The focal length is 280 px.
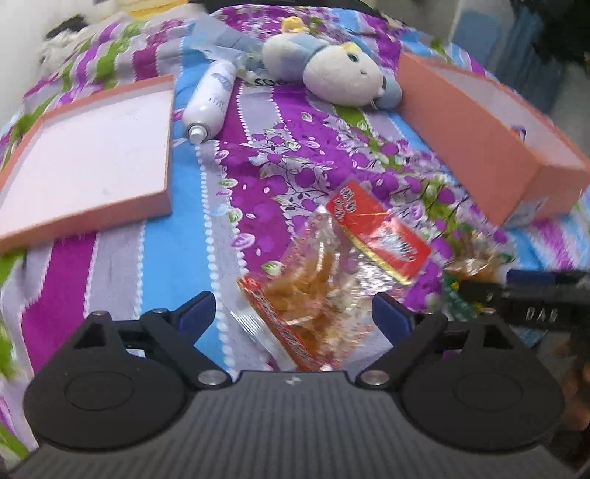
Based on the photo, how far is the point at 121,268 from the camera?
0.212 m

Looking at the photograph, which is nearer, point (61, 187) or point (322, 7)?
point (61, 187)

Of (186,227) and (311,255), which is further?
(186,227)

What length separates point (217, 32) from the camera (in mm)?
427

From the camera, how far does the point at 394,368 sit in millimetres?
63

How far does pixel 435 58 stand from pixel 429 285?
79.5cm

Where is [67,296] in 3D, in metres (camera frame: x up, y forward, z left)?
(-0.060, 0.183, 0.208)

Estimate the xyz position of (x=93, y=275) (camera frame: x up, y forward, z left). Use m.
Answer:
(-0.041, 0.202, 0.185)

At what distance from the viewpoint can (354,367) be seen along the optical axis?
0.181m

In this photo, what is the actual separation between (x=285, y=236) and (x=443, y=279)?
0.507 ft

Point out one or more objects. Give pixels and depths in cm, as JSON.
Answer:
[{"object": "red-label snack bag", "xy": [332, 265], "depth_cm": 22.2}]

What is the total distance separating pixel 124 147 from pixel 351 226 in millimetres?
324

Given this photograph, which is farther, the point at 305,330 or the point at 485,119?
the point at 485,119

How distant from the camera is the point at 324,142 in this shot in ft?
1.198

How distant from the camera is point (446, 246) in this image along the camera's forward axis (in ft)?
0.866

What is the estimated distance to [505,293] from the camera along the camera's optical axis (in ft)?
0.468

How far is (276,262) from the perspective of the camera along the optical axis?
0.235m

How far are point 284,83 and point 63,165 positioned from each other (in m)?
0.418
